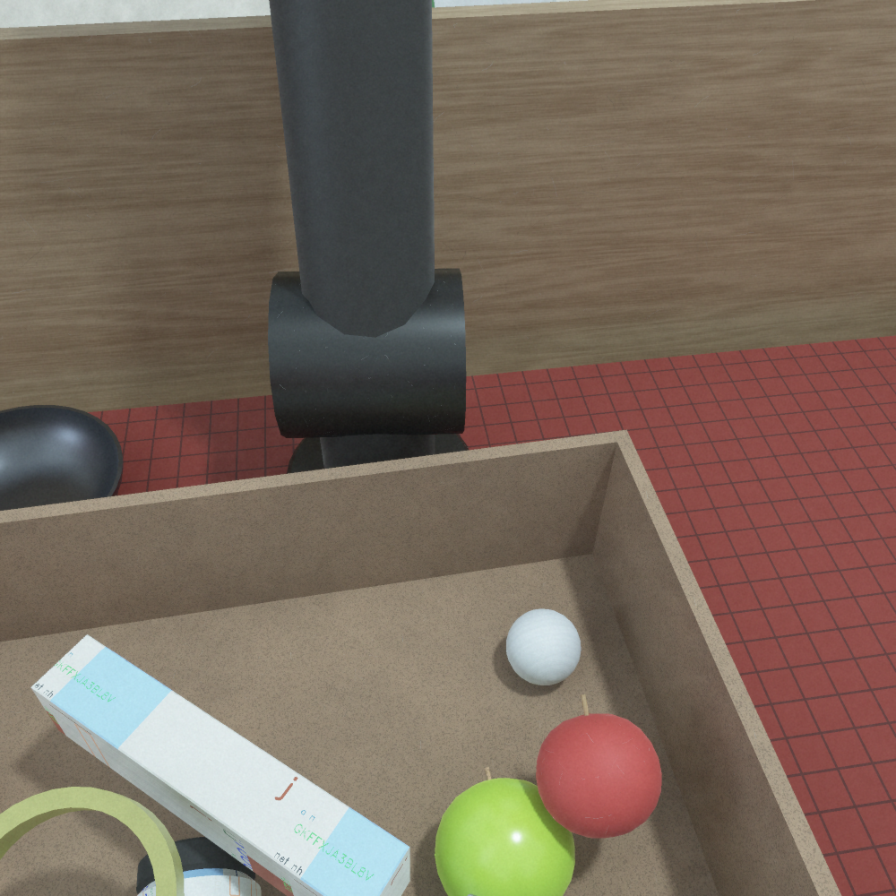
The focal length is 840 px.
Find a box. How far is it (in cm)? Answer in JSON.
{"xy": [219, 779], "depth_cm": 39.0}
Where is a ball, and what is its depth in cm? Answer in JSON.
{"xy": [543, 647], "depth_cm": 50.9}
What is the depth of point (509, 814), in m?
0.41
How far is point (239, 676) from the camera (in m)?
0.54
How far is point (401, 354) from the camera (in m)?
0.49
